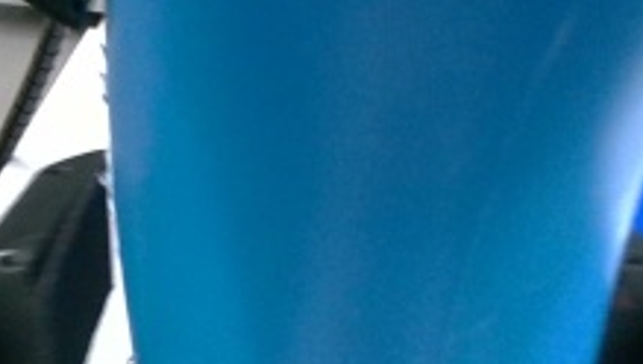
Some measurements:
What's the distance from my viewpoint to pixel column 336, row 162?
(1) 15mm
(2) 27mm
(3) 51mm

3

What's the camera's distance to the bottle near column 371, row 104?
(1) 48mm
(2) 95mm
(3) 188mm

1

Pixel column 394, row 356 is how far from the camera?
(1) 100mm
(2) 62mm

2

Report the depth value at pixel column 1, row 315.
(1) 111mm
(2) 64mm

2

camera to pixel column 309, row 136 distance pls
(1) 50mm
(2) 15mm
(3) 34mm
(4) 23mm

1

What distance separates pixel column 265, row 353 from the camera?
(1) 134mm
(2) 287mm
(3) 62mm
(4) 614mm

3

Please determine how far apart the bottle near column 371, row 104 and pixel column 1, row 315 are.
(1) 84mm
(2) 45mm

2

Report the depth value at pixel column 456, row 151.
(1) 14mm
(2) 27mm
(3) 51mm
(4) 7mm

3

